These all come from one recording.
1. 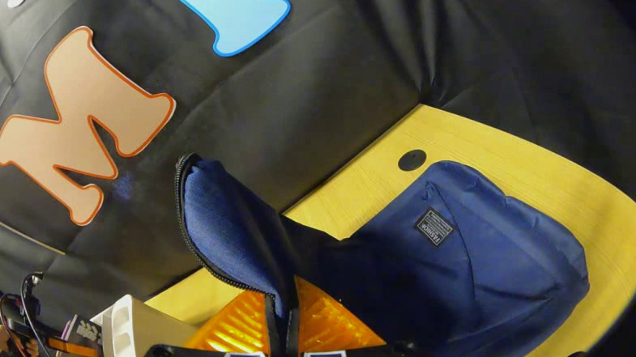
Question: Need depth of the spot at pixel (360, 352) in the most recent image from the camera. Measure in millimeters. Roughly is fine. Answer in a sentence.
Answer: The distance between the lens and the spot at pixel (360, 352) in the most recent image is 67 mm.

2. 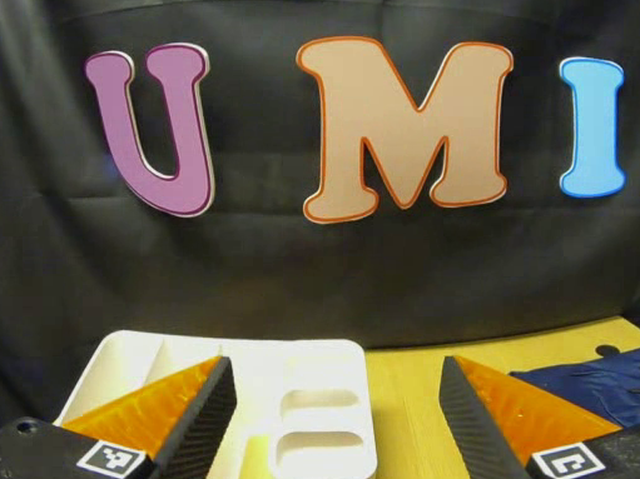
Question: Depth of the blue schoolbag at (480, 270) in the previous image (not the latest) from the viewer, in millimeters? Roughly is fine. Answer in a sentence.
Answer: The distance between the camera and the blue schoolbag at (480, 270) in the previous image (not the latest) comes out to 228 mm.

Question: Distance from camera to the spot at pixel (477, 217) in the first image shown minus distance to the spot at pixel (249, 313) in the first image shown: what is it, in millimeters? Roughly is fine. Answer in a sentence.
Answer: How much farther the spot at pixel (477, 217) in the first image shown is than the spot at pixel (249, 313) in the first image shown from the camera: 174 mm.

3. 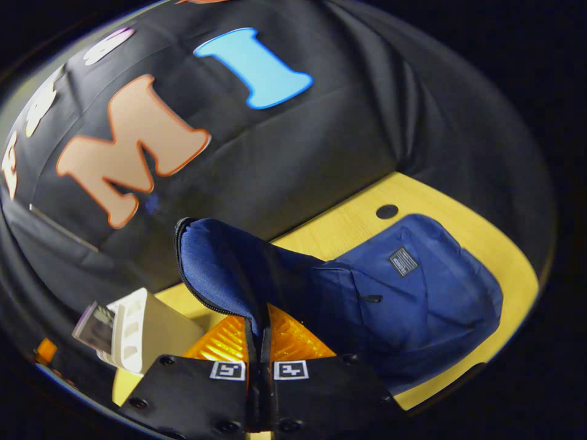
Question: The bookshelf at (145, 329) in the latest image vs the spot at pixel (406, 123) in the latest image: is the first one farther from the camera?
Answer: no

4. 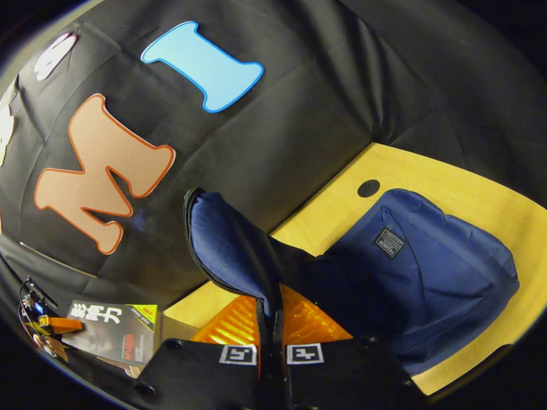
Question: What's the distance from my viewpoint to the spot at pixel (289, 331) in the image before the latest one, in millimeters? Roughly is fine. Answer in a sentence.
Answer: The range from the camera to the spot at pixel (289, 331) in the image before the latest one is 99 mm.

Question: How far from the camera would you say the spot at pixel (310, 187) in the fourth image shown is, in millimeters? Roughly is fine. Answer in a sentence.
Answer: Relative to the camera, the spot at pixel (310, 187) in the fourth image shown sits at a depth of 569 mm.

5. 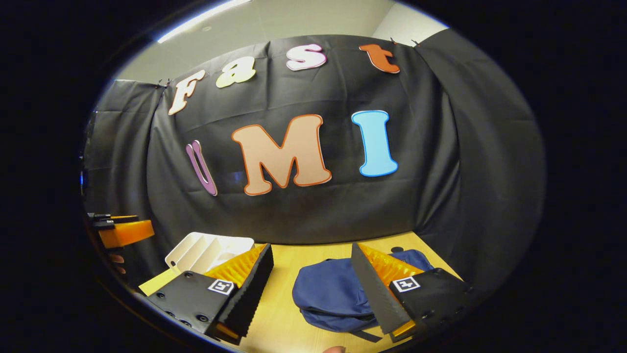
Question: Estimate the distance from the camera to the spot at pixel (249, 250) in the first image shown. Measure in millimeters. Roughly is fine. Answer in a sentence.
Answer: Seen from the camera, the spot at pixel (249, 250) in the first image shown lies at a depth of 115 mm.

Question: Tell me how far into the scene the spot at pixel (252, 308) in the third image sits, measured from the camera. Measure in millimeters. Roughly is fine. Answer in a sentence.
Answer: The estimated depth of the spot at pixel (252, 308) in the third image from the camera is 108 mm.

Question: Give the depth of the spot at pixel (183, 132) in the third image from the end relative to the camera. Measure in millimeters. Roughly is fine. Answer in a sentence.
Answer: Along the camera's viewing axis, the spot at pixel (183, 132) in the third image from the end is 346 mm out.

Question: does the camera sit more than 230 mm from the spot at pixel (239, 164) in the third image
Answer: yes

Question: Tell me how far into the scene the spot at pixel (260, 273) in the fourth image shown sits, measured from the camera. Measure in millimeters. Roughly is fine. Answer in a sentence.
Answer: The spot at pixel (260, 273) in the fourth image shown has a depth from the camera of 122 mm.

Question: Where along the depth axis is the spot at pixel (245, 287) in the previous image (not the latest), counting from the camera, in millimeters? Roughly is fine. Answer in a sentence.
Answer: The z-distance from the camera to the spot at pixel (245, 287) in the previous image (not the latest) is 111 mm.

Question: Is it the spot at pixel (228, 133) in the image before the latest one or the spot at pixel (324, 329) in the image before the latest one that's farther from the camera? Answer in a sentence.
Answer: Of the spot at pixel (228, 133) in the image before the latest one and the spot at pixel (324, 329) in the image before the latest one, the one with the larger depth is the spot at pixel (228, 133) in the image before the latest one.

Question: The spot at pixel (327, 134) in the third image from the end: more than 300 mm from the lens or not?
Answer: yes

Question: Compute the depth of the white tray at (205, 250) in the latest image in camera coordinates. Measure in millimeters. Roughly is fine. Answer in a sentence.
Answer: The camera is separated from the white tray at (205, 250) in the latest image by 438 mm.

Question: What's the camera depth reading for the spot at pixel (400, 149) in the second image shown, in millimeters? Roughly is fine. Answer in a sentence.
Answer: From where the picture was taken, the spot at pixel (400, 149) in the second image shown is about 294 mm away.

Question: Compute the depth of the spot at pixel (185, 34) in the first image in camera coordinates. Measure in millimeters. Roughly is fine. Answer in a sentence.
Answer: The depth of the spot at pixel (185, 34) in the first image is 348 mm.

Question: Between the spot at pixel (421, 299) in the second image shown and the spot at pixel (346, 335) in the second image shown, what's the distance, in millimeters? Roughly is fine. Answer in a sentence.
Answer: The estimated distance from the spot at pixel (346, 335) in the second image shown to the spot at pixel (421, 299) in the second image shown is 83 mm.

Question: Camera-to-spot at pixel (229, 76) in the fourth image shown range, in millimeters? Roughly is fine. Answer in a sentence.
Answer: Along the camera's viewing axis, the spot at pixel (229, 76) in the fourth image shown is 374 mm out.

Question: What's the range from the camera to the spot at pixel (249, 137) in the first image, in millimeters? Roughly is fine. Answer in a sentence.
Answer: The spot at pixel (249, 137) in the first image has a depth from the camera of 478 mm.

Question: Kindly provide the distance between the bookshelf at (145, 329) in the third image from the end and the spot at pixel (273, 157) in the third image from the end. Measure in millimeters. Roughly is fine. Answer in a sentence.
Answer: The actual distance between the bookshelf at (145, 329) in the third image from the end and the spot at pixel (273, 157) in the third image from the end is close to 506 mm.

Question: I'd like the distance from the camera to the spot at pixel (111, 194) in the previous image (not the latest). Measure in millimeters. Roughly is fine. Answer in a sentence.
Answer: From the look of it, the spot at pixel (111, 194) in the previous image (not the latest) is 384 mm from the camera.

